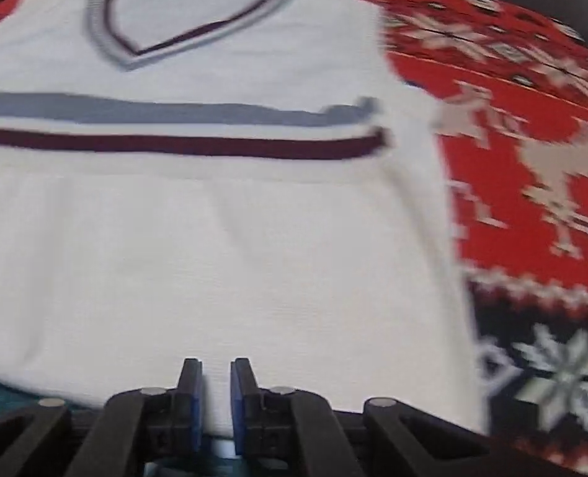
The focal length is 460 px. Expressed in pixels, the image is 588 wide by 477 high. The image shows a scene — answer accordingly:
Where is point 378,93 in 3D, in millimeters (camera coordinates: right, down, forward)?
(58, -95, 289)

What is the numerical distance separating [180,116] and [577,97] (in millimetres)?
353

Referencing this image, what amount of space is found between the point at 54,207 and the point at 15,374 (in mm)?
89

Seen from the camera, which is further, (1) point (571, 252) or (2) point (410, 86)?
(2) point (410, 86)

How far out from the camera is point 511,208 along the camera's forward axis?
0.254 meters

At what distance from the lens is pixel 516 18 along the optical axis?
1.472 ft

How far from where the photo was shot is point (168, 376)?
16.5 centimetres

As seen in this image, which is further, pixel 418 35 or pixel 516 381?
pixel 418 35

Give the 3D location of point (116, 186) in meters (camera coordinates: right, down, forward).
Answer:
(-0.089, -0.027, 0.219)

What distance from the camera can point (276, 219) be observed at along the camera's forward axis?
8.42 inches

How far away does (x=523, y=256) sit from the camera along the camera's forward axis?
233mm

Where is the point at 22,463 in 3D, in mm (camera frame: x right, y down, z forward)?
(-42, 36, 57)

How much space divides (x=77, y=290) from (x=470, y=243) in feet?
0.644

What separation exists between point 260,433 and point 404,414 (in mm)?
31

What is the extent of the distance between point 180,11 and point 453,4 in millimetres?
297

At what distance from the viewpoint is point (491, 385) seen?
0.609ft

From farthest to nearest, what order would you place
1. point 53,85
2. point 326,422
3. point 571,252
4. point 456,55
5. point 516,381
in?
point 456,55 > point 53,85 > point 571,252 > point 516,381 > point 326,422

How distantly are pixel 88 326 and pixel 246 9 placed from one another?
1.025 ft

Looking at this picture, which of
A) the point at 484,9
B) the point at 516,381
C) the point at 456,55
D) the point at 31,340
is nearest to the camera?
the point at 31,340

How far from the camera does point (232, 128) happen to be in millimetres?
251

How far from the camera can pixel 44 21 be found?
34.6 cm

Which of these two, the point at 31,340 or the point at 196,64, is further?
the point at 196,64

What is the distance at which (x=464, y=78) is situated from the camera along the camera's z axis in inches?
13.29
